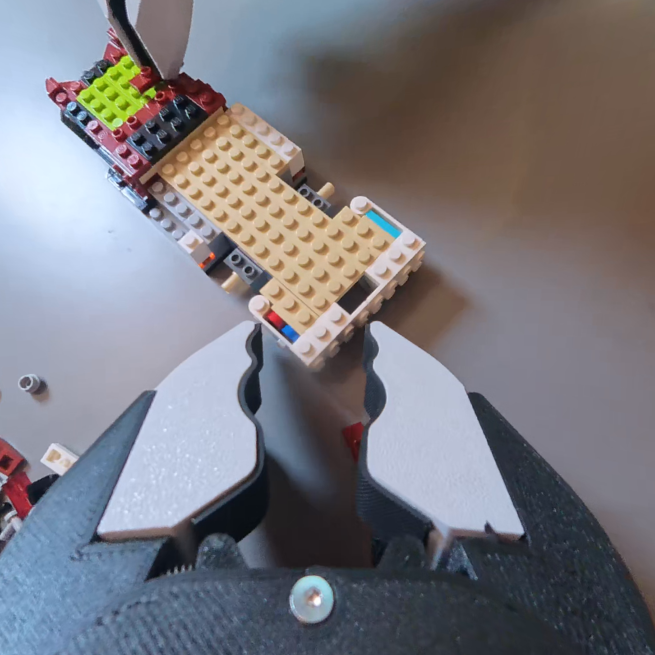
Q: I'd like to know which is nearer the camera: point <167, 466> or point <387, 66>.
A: point <167, 466>
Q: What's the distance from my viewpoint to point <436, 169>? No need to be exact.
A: 17 centimeters
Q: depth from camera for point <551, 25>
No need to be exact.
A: 19 centimeters
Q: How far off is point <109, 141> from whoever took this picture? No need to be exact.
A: 16 centimeters
